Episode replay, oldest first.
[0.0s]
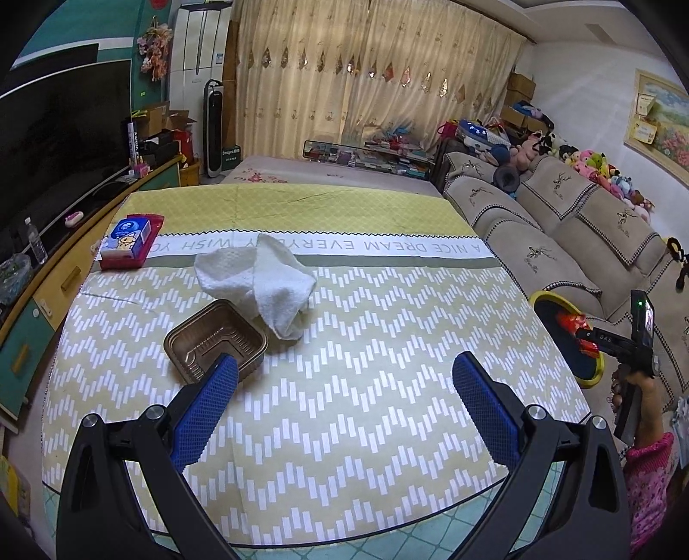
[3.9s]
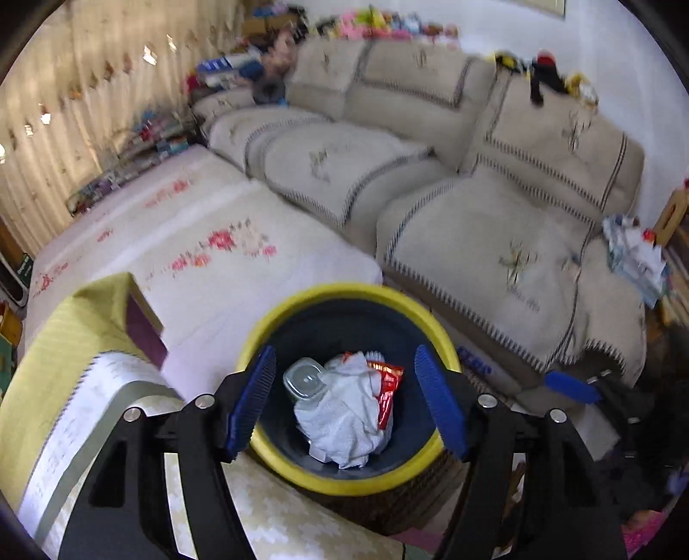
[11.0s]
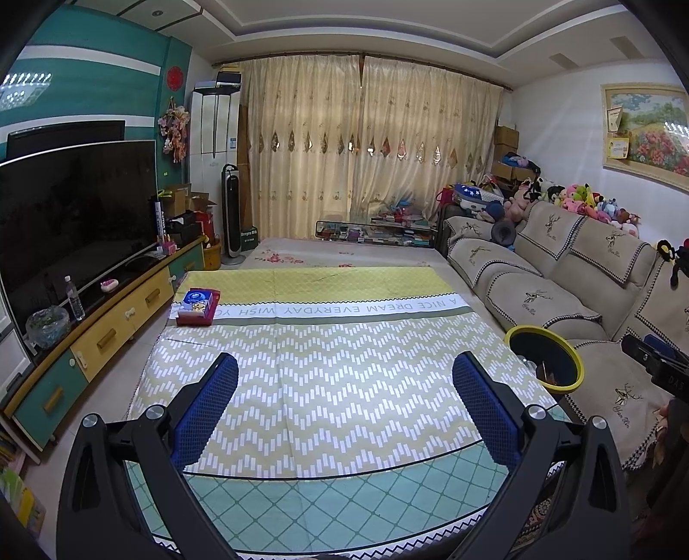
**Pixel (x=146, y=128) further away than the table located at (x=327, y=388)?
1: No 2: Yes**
2: Yes

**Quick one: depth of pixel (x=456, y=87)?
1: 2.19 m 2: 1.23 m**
1: 2.19 m

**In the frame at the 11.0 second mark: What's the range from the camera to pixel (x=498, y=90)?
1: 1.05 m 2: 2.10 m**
2: 2.10 m

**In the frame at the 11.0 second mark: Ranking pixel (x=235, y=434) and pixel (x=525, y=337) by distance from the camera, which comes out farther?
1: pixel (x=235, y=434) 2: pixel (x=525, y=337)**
2: pixel (x=525, y=337)

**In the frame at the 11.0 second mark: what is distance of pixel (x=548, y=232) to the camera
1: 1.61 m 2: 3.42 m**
1: 1.61 m

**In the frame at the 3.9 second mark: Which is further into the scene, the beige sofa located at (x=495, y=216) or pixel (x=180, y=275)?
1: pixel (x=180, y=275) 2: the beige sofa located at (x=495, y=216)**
1: pixel (x=180, y=275)

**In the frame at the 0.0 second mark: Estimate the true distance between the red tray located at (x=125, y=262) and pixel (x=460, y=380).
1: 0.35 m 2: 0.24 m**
1: 0.35 m

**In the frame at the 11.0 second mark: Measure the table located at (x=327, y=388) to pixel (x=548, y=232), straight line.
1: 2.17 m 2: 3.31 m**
1: 2.17 m

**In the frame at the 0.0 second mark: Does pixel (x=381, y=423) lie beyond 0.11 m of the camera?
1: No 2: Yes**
2: Yes

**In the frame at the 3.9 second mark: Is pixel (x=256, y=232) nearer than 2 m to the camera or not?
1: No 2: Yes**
2: Yes

